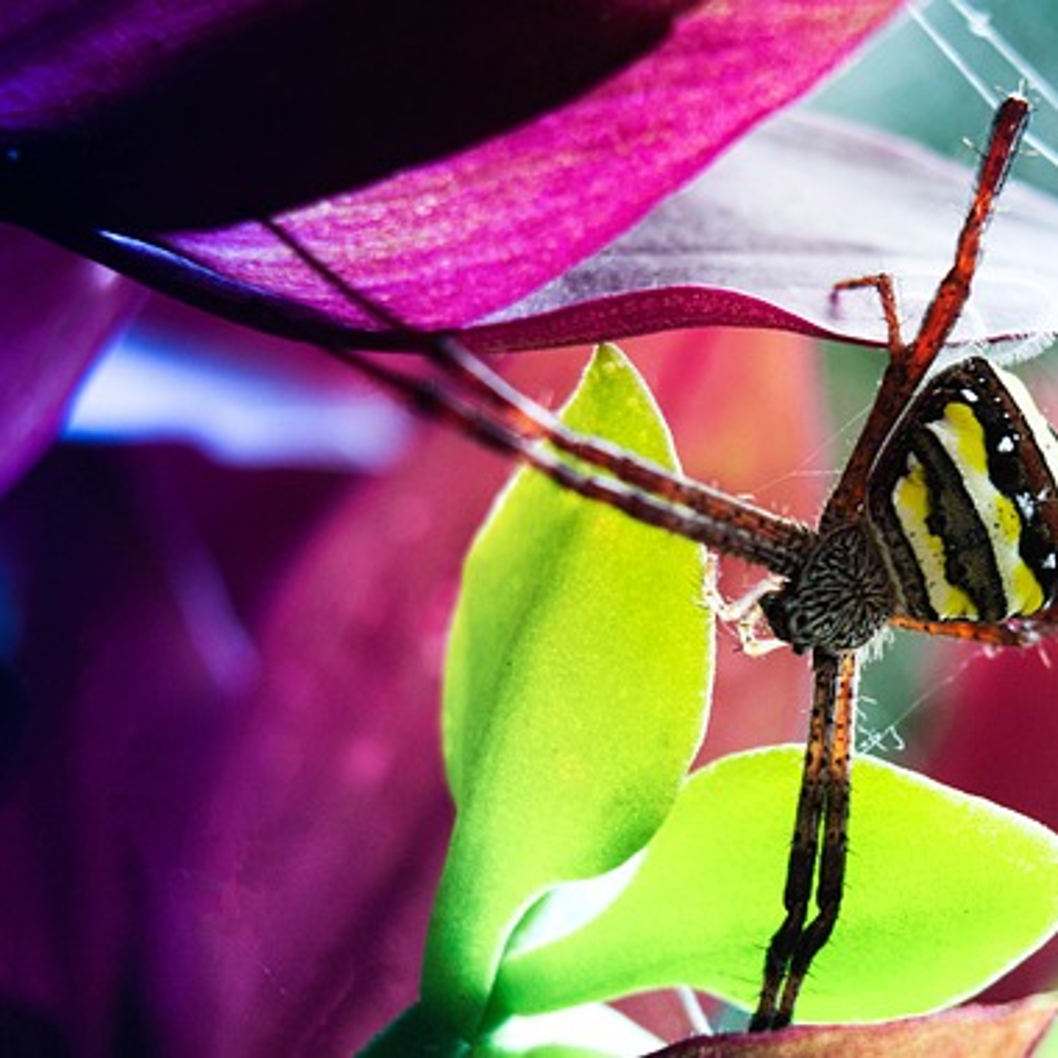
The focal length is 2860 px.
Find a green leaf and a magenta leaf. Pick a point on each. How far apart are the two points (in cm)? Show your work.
Green leaf: pixel (563, 697), depth ~ 10.6 cm
Magenta leaf: pixel (780, 260), depth ~ 10.1 cm
Gap in the image plane ~ 1.8 cm
Depth gap = 10.6 - 10.1 = 0.5 cm
Straight-line distance = sqrt(gap in the image plane**2 + depth gap**2) = sqrt(1.8**2 + 0.5**2) = 1.9 cm
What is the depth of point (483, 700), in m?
0.108
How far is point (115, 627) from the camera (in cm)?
12.8
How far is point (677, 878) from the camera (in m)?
0.109
